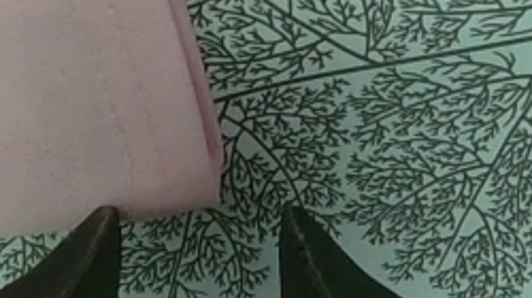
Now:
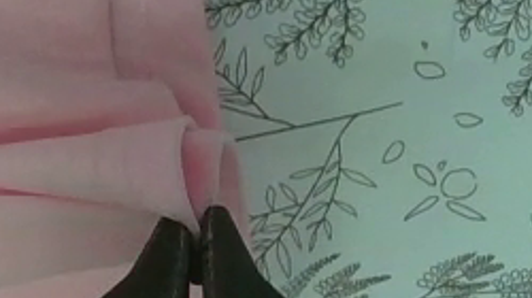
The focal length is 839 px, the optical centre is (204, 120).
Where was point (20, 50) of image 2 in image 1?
out of view
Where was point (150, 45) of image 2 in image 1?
out of view
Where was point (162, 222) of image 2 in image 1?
on the gripper
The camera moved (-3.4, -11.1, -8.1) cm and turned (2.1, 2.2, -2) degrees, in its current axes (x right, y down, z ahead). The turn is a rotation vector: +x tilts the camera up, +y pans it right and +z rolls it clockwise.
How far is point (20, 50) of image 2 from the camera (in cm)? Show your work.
Match in image 1: out of view, so can't triangulate
Estimated depth ≈ 17.8 cm
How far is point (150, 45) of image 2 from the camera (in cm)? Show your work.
Match in image 1: out of view, so can't triangulate
Estimated depth ≈ 17.8 cm
